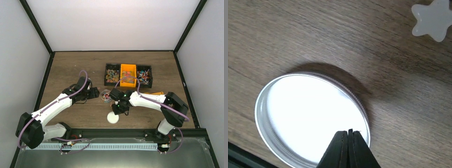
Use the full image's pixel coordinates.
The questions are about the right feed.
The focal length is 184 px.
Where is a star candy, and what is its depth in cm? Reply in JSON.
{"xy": [435, 17], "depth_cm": 8.6}
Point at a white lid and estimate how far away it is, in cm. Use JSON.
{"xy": [303, 113], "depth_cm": 13.3}
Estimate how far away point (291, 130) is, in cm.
14.2
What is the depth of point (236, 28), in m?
0.124
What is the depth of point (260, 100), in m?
0.130
